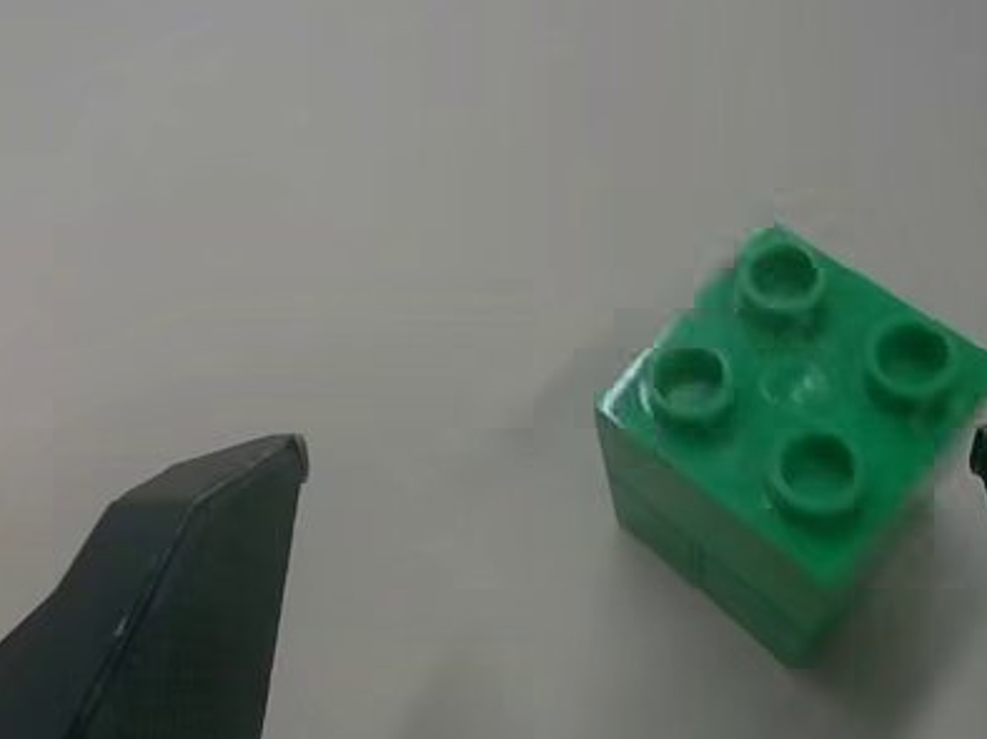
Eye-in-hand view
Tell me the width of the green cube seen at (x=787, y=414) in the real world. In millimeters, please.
Just about 31 mm.
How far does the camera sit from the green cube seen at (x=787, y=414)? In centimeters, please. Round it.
About 10 cm from the camera.
